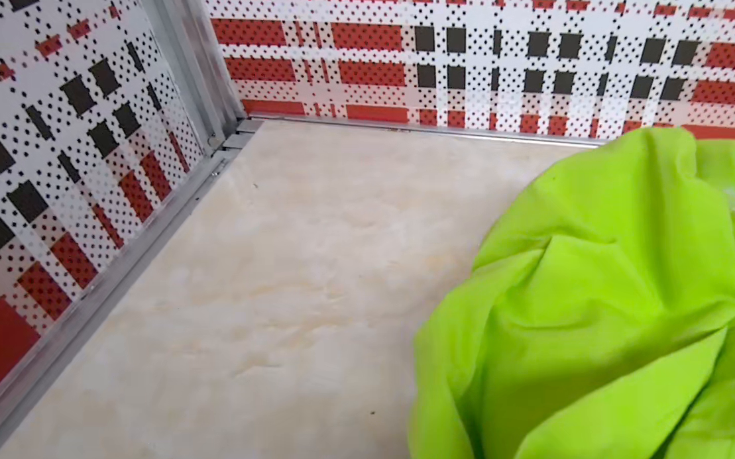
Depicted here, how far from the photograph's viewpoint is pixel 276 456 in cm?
23.6

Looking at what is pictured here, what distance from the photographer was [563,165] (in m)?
0.220

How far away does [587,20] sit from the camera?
40.4 cm

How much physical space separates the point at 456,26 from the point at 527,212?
0.934 feet

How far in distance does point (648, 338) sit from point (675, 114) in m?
0.360

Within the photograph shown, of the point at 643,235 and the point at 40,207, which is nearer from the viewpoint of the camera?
the point at 643,235

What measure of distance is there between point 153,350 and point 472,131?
0.360 metres

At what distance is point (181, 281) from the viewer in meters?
0.345

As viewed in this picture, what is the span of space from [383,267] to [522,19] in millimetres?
266

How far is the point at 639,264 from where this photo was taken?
18.7 cm

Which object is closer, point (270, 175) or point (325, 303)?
point (325, 303)

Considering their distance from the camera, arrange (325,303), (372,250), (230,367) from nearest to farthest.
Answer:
(230,367), (325,303), (372,250)

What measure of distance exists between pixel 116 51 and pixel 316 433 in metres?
0.363

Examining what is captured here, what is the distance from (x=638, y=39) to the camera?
39.8 cm

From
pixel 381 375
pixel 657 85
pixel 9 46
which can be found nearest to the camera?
pixel 381 375

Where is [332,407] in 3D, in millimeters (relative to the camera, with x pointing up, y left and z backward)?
(-93, 18, -251)

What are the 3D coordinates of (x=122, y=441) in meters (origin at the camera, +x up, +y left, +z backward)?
(-0.106, 0.126, -0.260)

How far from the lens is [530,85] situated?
45.6 centimetres

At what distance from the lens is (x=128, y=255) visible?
1.462 ft

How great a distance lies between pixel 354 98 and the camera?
0.519 metres

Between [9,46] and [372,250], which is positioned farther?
[9,46]

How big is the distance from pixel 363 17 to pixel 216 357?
0.325m

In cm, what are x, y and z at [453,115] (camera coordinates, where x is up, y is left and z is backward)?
(11.6, -9.8, -49.8)
